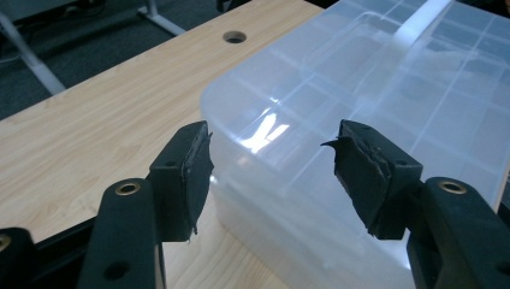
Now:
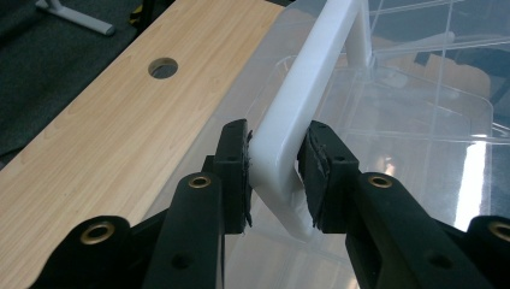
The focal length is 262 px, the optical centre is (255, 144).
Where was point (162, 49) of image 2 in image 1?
[238, 26]
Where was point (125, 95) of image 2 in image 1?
[201, 48]
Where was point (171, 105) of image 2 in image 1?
[234, 60]
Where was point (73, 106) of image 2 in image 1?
[161, 46]
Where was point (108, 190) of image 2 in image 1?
[172, 102]
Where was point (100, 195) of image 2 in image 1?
[165, 103]
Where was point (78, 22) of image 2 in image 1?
[165, 27]
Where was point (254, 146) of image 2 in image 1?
moved
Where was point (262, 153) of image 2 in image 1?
moved
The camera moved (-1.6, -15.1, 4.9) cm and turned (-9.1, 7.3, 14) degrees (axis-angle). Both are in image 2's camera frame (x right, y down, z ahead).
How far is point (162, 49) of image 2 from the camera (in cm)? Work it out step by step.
In image 1: (238, 26)
Lens distortion: small
With the camera's turn undone = (238, 26) rotated by (9.1, -7.3, -14) degrees = (164, -19)
Shift in y = -19 - 49 = -68 px
Pixels from centre = -19 - 144 = -163 px
Depth = (focal length * move down - pixels from centre * move ahead) / shift = (262 * (-15.1) - (-163) * 4.9) / (-68) = (-3956.2 - (-798.7)) / (-68) = -3157.5 / (-68) = 46.4 cm
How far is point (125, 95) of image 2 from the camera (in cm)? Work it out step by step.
In image 1: (201, 48)
Lens distortion: small
With the camera's turn undone = (201, 48) rotated by (9.1, -7.3, -14) degrees = (130, 15)
Shift in y = 15 - 95 = -80 px
Pixels from centre = 15 - 144 = -129 px
Depth = (focal length * move down - pixels from centre * move ahead) / shift = (262 * (-15.1) - (-129) * 4.9) / (-80) = (-3956.2 - (-632.1)) / (-80) = -3324.1 / (-80) = 41.6 cm
